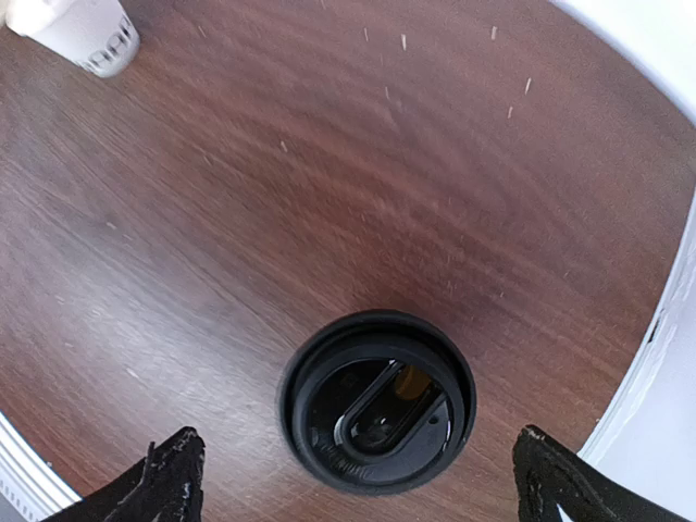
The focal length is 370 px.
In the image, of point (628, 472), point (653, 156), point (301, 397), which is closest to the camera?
point (301, 397)

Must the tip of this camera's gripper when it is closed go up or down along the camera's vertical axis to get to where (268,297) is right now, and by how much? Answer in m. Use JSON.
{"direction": "up", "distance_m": 0.026}

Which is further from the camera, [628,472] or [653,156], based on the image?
[653,156]

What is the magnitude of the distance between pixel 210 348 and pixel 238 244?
8.3cm

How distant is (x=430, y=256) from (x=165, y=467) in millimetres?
225

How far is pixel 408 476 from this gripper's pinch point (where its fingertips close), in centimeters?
6.7

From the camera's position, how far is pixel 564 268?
0.265m

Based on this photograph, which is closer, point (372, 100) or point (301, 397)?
point (301, 397)

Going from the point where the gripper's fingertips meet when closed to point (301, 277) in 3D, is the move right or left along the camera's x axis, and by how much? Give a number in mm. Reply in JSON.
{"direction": "left", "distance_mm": 39}

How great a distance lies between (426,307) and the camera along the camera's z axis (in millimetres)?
263

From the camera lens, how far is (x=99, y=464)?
25.5 cm

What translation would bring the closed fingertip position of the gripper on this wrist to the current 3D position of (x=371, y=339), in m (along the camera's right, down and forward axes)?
(0.005, -0.022, 0.053)

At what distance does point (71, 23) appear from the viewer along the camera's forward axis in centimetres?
18.6

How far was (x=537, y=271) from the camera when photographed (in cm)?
26.5

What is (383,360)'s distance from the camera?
5.53 inches

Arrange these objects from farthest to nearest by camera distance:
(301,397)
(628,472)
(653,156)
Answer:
1. (653,156)
2. (628,472)
3. (301,397)

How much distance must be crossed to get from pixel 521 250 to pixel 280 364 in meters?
0.202

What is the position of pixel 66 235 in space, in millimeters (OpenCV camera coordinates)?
(-262, -21, 266)

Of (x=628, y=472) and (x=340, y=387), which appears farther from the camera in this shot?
(x=628, y=472)

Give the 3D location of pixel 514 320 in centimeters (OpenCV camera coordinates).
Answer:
(12.4, 4.7, 26.3)

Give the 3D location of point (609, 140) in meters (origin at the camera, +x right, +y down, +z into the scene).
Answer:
(0.235, -0.108, 0.270)

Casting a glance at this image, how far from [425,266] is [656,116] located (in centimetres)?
30.3

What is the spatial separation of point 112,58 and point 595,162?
0.447m

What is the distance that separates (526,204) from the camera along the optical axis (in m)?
0.267

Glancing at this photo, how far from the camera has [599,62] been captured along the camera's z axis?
0.903ft

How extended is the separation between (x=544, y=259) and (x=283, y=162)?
21.6 cm

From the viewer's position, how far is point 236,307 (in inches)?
10.37
